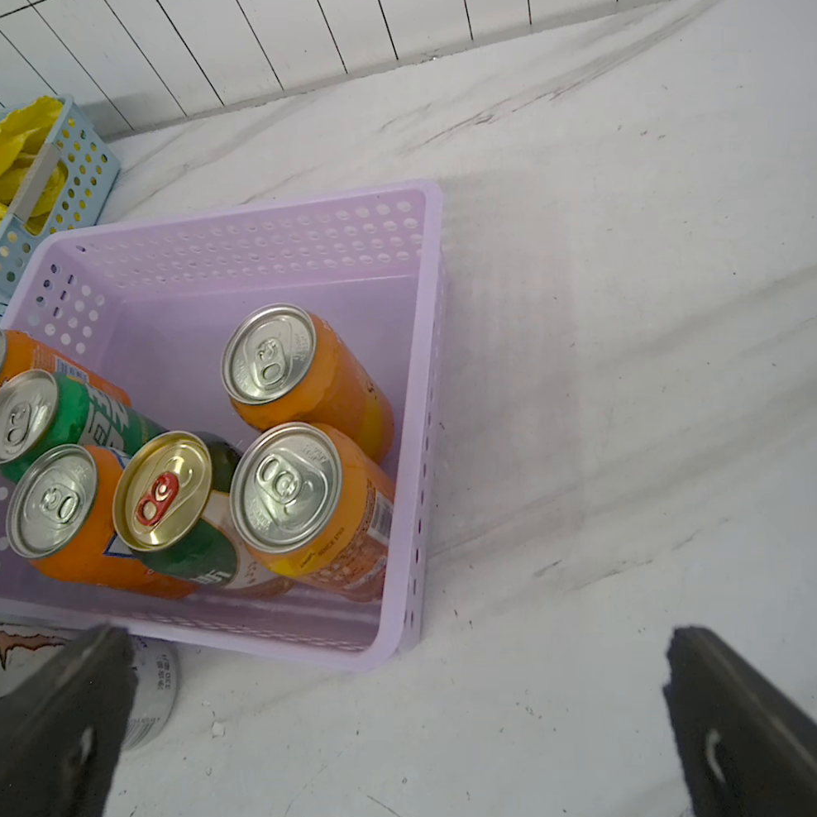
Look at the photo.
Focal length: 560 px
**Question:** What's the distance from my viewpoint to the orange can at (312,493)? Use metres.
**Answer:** 0.241

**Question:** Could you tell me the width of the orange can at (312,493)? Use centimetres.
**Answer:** 7.3

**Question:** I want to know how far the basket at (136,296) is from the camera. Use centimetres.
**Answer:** 49.8

